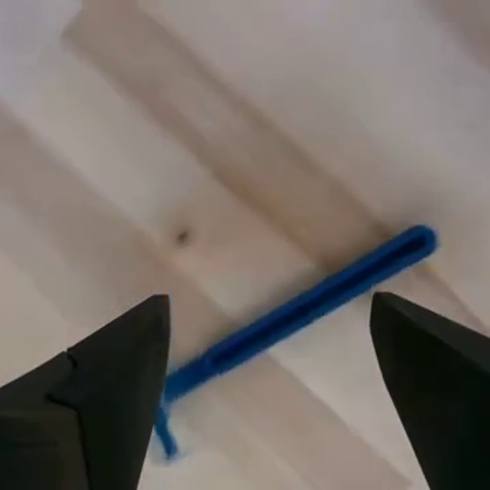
The arm's lateral step to align the jaws with the slim blue stick is 4cm right.
Only counting the approach direction, the slim blue stick is forward of the fingertip plane by 4cm.
